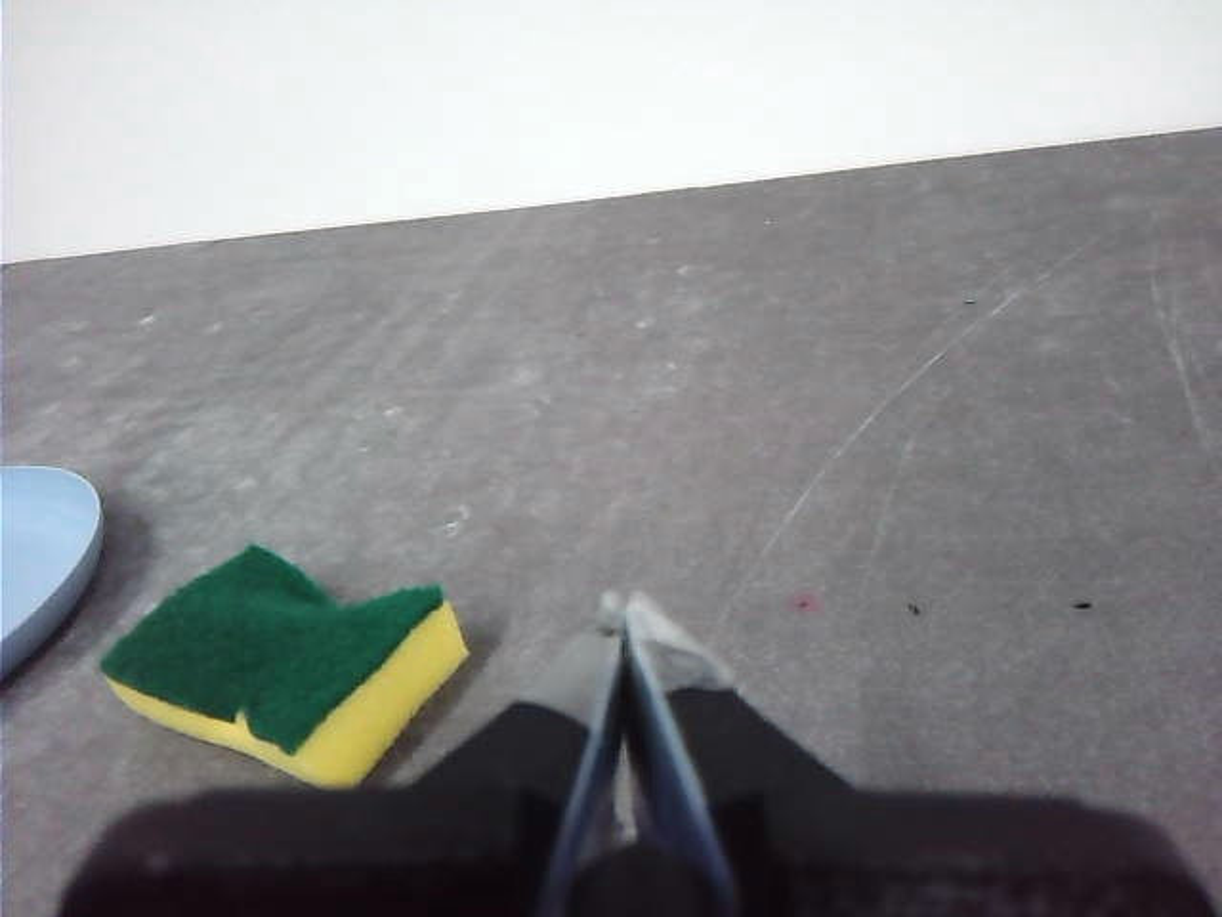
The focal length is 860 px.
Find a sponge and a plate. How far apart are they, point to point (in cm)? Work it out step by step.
Sponge: at (285, 660), depth: about 27.6 cm
Plate: at (42, 553), depth: about 40.4 cm
Difference across the image: about 16.5 cm
Depth difference = 40.4 - 27.6 = 12.8 cm
Total distance = sqrt(difference across the image^2 + depth difference^2) = sqrt(16.5^2 + 12.8^2) = 20.9 cm
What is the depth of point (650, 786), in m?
0.105
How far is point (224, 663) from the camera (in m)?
0.281
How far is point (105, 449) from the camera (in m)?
0.501
